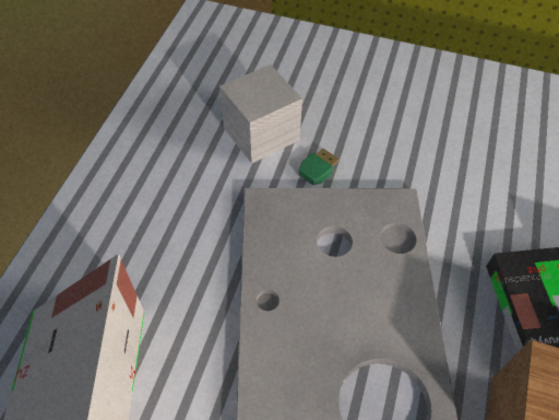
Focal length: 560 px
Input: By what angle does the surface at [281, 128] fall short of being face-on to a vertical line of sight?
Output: 90 deg
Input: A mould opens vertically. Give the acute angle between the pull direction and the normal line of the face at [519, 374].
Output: 90 deg
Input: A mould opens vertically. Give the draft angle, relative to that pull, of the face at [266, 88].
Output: 90 deg
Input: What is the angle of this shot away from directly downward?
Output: 34 deg
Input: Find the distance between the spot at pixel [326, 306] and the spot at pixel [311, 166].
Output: 4 inches
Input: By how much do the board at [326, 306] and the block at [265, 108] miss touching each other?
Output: 1 inch
